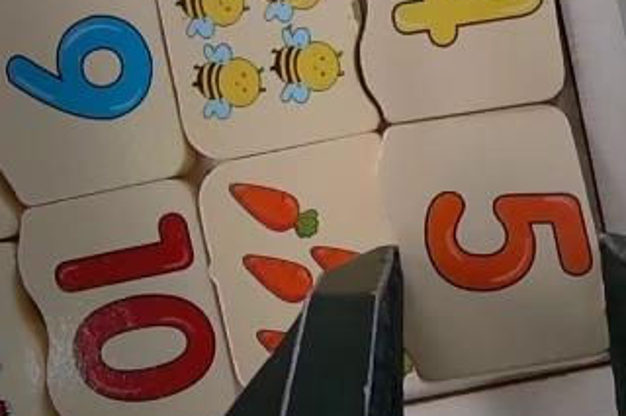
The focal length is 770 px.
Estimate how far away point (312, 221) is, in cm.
10.9
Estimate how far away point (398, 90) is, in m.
0.108
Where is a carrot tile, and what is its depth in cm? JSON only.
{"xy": [288, 252], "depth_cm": 11.0}
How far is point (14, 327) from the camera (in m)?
0.113
